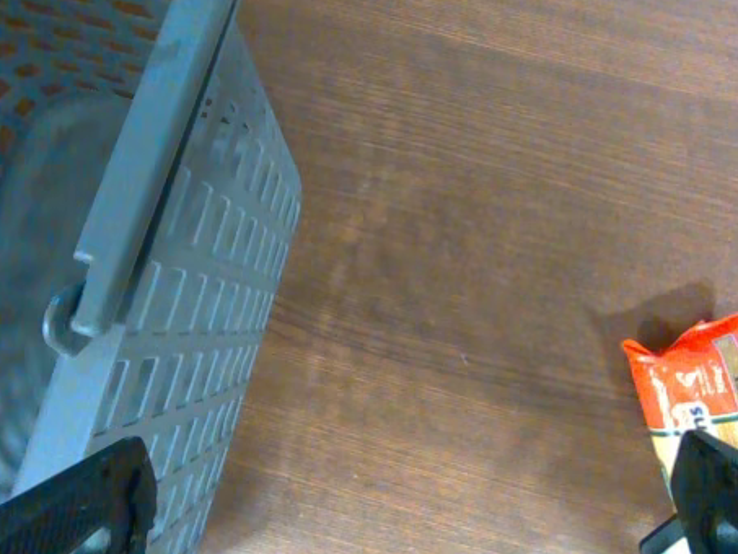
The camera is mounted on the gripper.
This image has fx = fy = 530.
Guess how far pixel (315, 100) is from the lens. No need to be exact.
Roughly 0.45 metres.
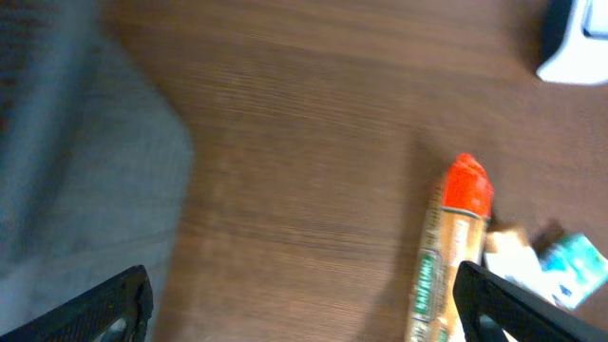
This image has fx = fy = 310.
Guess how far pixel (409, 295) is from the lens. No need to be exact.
Roughly 0.39 metres.
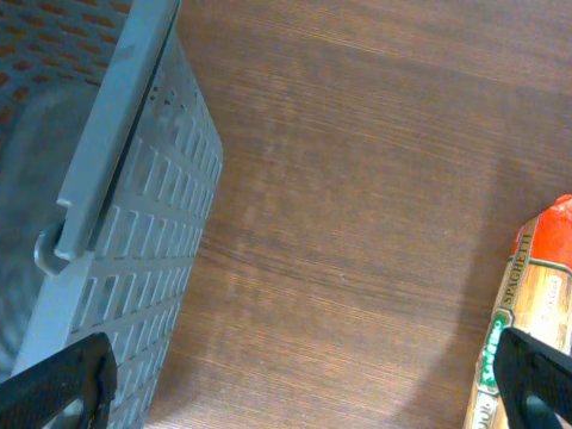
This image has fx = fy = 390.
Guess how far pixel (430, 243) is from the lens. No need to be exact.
Roughly 0.40 metres.
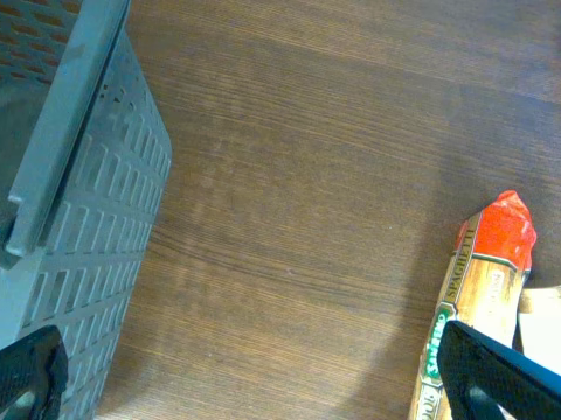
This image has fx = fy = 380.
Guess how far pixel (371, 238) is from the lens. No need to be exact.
Roughly 0.42 metres.
